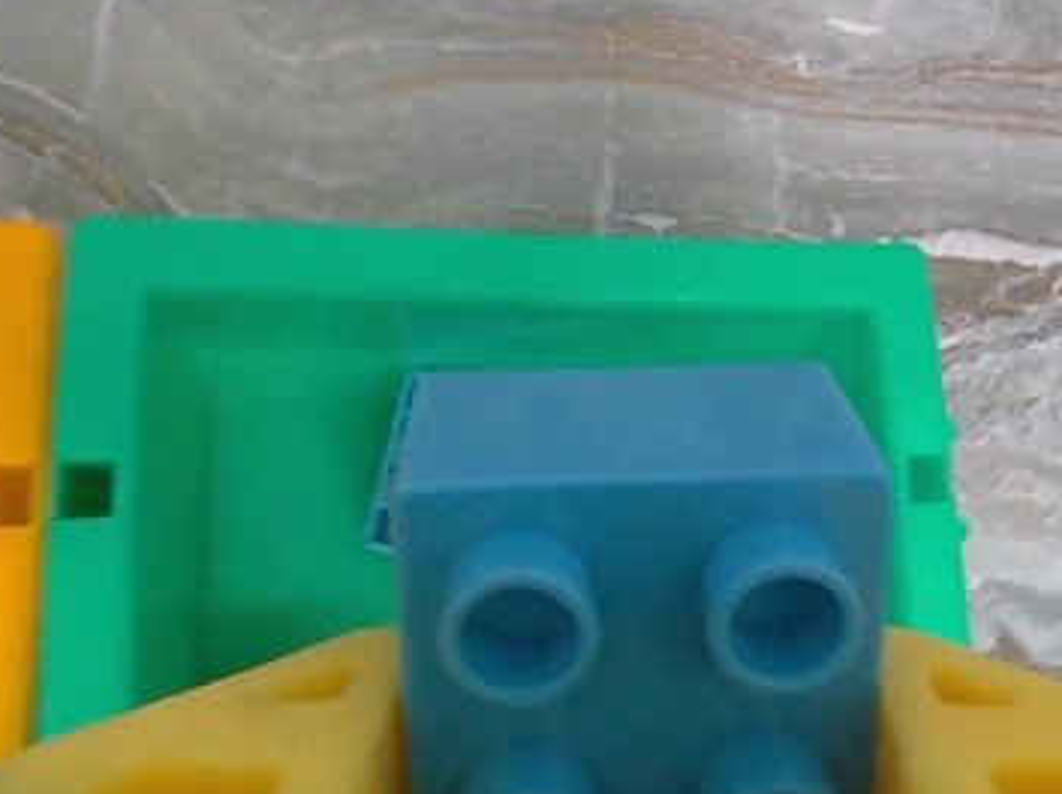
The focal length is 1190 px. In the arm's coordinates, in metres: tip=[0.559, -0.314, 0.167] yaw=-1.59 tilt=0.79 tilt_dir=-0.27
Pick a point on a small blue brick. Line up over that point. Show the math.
Small blue brick: at (642, 551)
Spot straight below the gripper: (636, 698)
Gap right in the picture ~ -0.006 m
Gap up in the picture ~ 0.010 m
Picture right, in the arm's axes = (cos(yaw), sin(yaw)) = (cos(-1.59), sin(-1.59)) = (-0.019, -1.000)
Picture up, in the arm's axes = (-sin(yaw), cos(yaw)) = (1.000, -0.019)
Move = gap right * picture right + gap up * picture up = -0.006 * (-0.019, -1.000) + 0.010 * (1.000, -0.019) = (0.010, 0.006) m
Goal = tip + move = (0.559, -0.314) + (0.010, 0.006) = (0.569, -0.308) m
Distance to move = sqrt(0.010**2 + 0.006**2) = 0.012 m
Lined up already (within 0.02 m)? 0.012 < 0.02, so yes
